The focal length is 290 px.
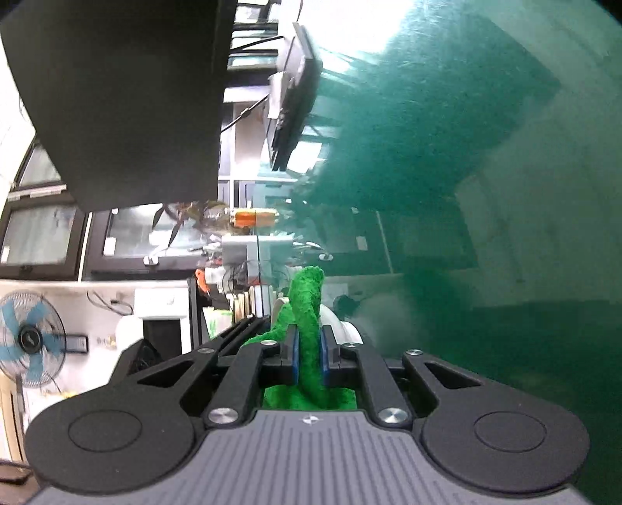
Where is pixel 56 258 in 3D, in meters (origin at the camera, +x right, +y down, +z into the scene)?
(-1.333, -0.027, 1.181)

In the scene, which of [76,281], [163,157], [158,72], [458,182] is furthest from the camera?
[76,281]

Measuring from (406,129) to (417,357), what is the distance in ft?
0.466

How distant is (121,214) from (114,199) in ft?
3.453

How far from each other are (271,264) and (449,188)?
1.511 feet

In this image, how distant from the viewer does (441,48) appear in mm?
118

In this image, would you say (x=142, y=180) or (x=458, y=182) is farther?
(x=142, y=180)

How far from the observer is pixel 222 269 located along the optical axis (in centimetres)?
77.3

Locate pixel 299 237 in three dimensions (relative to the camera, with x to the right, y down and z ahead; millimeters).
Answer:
(0, -34, 392)

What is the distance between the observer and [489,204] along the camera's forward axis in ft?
0.352

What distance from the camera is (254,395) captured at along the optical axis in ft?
0.226

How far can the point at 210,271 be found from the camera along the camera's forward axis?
78.4cm

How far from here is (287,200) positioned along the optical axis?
17.95 inches

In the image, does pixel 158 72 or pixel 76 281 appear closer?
pixel 158 72

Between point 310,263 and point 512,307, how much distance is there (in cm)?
26.3

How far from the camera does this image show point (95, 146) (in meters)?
0.377

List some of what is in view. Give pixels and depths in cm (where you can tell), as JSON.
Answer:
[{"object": "white bowl", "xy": [342, 326]}, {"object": "green cloth", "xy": [307, 311], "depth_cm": 13.7}]

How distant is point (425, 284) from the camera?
0.498 ft
